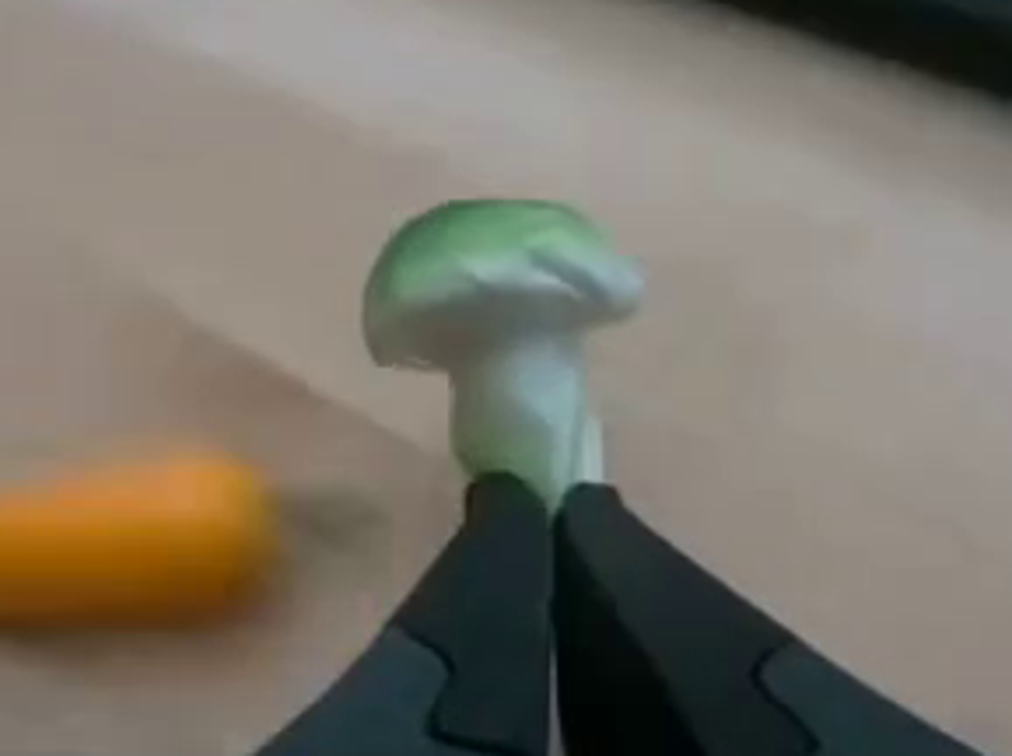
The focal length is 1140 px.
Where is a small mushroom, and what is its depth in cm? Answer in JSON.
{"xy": [498, 274], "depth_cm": 11.3}
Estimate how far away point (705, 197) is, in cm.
18.1
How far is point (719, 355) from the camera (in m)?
0.157
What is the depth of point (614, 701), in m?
0.079
